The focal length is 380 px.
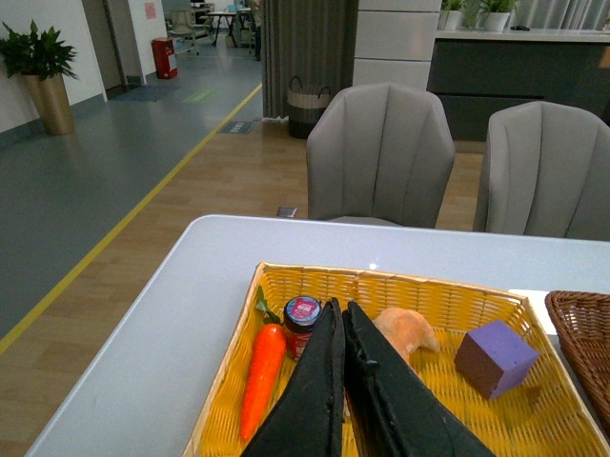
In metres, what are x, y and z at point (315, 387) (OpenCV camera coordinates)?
(0.002, 0.027, 0.067)

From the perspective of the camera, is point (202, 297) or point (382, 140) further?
point (382, 140)

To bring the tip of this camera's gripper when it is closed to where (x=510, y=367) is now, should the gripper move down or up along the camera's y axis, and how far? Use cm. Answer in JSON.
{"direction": "down", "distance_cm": 12.4}

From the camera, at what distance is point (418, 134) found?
104.1cm

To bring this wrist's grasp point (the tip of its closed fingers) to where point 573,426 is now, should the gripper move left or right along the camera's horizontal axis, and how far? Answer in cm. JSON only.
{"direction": "right", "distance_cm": 26.0}

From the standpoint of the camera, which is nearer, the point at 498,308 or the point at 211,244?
the point at 498,308

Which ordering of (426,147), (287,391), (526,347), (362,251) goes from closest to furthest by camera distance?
(287,391) → (526,347) → (362,251) → (426,147)

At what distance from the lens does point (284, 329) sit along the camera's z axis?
0.465 meters

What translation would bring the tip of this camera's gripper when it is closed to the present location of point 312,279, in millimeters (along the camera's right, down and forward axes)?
(2, 43, 442)

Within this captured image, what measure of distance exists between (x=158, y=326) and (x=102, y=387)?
111 mm

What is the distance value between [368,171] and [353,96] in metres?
0.223

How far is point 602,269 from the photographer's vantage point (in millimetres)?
677

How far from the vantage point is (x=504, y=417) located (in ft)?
1.389

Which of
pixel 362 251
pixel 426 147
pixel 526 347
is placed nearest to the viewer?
pixel 526 347

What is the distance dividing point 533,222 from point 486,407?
2.658ft

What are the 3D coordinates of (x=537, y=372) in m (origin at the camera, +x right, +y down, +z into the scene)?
(0.273, 0.163, 0.442)

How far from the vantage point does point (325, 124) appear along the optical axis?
3.502ft

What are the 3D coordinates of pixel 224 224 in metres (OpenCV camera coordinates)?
(-0.167, -0.020, 0.797)

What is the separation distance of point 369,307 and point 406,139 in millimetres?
663

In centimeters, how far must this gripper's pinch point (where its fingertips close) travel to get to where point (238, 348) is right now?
36.1

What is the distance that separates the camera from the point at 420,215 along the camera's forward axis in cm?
113.3

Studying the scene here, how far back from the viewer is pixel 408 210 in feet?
3.772

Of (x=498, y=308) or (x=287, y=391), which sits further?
(x=498, y=308)

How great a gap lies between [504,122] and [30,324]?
5.986ft

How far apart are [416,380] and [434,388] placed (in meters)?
0.436

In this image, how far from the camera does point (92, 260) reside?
6.145 feet

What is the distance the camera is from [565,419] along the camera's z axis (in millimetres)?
386
